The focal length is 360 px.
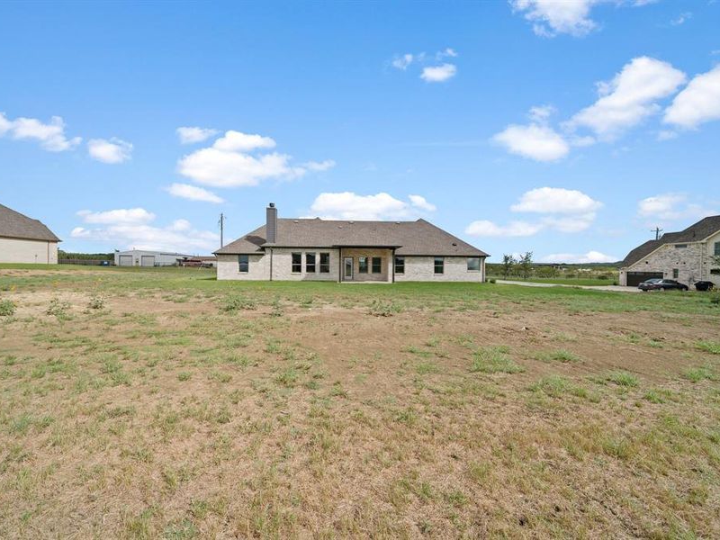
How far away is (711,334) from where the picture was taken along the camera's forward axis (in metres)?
10.8

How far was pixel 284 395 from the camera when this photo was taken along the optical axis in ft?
17.2

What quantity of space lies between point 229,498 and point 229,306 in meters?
10.9

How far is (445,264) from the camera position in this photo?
115 ft

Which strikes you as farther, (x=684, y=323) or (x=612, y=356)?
(x=684, y=323)

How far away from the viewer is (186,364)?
258 inches

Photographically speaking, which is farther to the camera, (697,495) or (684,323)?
(684,323)

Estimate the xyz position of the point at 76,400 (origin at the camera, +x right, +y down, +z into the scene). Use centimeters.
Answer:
(-391, 179, 489)

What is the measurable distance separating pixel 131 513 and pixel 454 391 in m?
4.19

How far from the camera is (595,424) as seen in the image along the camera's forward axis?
14.9 ft

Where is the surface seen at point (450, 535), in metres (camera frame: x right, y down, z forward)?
(0.67, 1.98, 2.72)

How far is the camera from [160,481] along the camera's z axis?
324cm

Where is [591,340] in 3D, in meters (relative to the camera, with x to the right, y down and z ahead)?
(5.92, 1.82, 9.45)

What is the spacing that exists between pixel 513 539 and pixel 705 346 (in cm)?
935

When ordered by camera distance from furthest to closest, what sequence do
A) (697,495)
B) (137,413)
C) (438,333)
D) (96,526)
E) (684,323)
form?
(684,323) > (438,333) > (137,413) > (697,495) > (96,526)

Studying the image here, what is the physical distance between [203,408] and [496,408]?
154 inches

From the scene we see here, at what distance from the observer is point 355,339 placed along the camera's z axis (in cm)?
897

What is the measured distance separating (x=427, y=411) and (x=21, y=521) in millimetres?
4071

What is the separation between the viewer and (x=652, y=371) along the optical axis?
693cm

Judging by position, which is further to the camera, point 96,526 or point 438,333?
point 438,333

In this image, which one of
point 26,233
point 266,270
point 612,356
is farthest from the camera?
point 26,233

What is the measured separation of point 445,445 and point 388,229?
1391 inches

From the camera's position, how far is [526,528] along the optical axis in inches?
110
